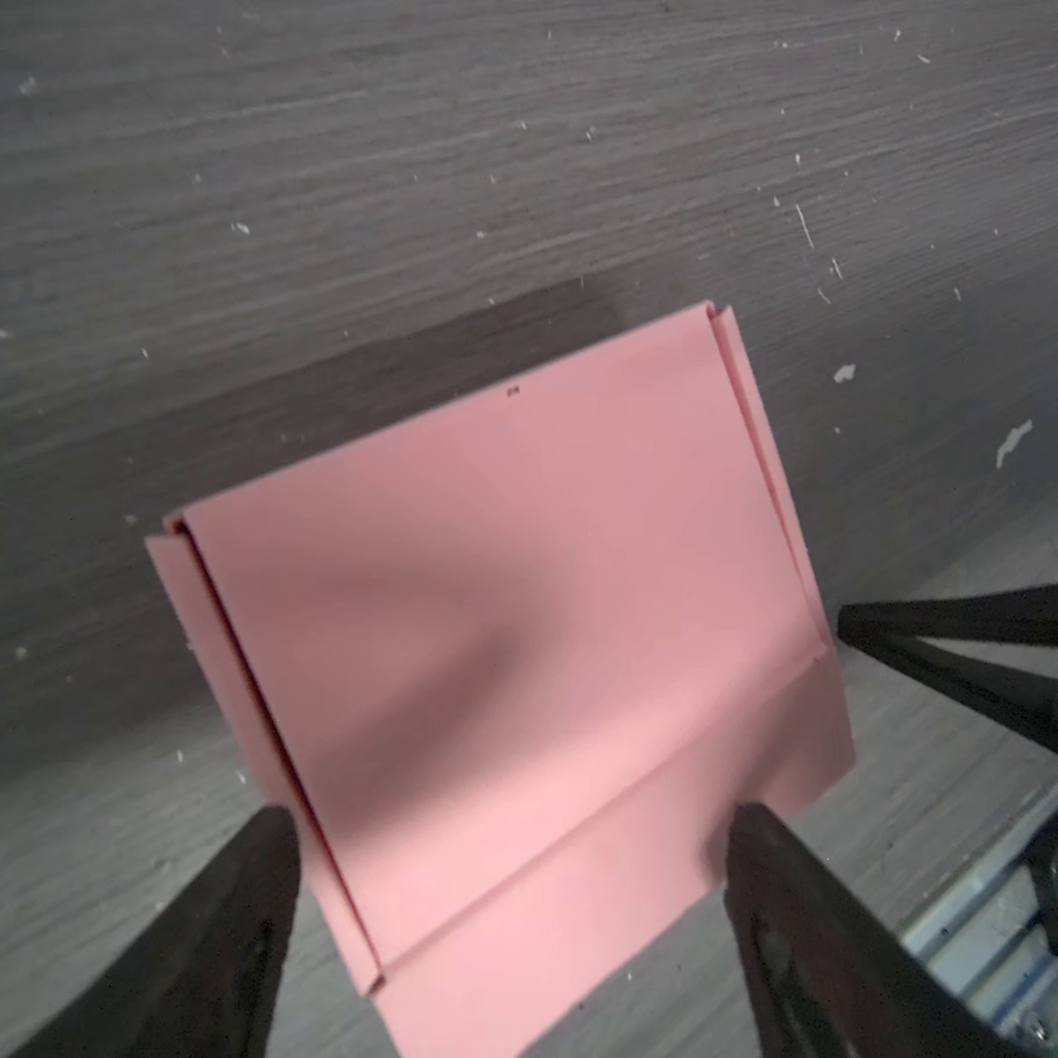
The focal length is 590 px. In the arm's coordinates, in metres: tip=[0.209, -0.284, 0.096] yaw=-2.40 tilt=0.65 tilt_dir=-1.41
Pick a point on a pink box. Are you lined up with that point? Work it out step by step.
Pink box: at (505, 619)
Going straight down, the gripper lands at: (444, 776)
Offset right in the image: about 0.014 m
Offset up in the image: about 0.030 m
Image right, in the arm's axes = (cos(yaw), sin(yaw)) = (cos(-2.40), sin(-2.40)) = (-0.737, -0.675)
Image up, in the arm's axes = (-sin(yaw), cos(yaw)) = (0.675, -0.737)
Move = offset right * image right + offset up * image up = 0.014 * (-0.737, -0.675) + 0.030 * (0.675, -0.737) = (0.010, -0.032) m
Goal = tip + move = (0.209, -0.284) + (0.010, -0.032) = (0.219, -0.316) m
Length of the move = sqrt(0.010^2 + (-0.032)^2) = 0.034 m
Lined up (within 0.02 m)? 0.034 >= 0.02, so no
